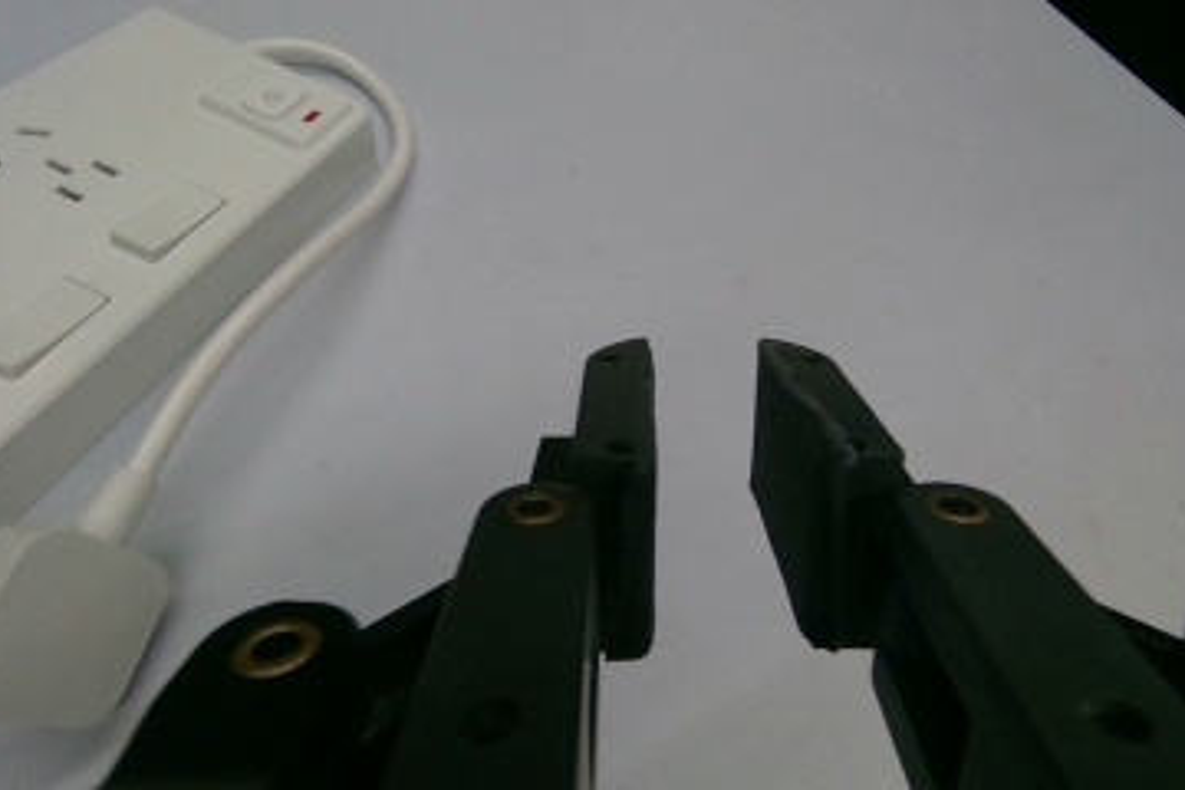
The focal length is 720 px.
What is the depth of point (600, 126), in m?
0.306
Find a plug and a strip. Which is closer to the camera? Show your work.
Plug: at (41, 627), depth ~ 14.0 cm
Strip: at (106, 248), depth ~ 19.2 cm
Compare the depths: 14.0 < 19.2
Answer: plug
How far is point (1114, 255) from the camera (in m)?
0.356
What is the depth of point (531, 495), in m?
0.078
